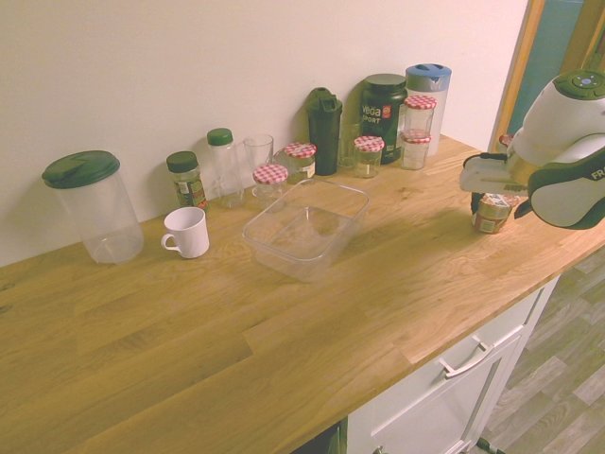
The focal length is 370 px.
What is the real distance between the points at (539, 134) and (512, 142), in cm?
6.6
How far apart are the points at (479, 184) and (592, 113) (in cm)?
22.3
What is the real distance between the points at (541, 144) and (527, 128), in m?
0.030
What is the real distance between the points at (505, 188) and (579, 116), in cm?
20.8
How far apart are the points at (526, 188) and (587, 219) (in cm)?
21.8
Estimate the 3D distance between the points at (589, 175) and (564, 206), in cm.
5.1
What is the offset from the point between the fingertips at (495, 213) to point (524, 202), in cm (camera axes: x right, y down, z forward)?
3.5, -1.9, -4.2
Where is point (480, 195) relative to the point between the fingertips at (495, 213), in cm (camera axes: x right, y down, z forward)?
-6.2, -3.3, -6.3
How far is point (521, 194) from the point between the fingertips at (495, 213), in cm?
10.6
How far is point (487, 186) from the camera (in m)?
0.687
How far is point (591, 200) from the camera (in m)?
0.448
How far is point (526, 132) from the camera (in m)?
0.558
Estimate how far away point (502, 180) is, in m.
0.667
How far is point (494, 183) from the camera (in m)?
0.676
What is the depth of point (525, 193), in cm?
68.2
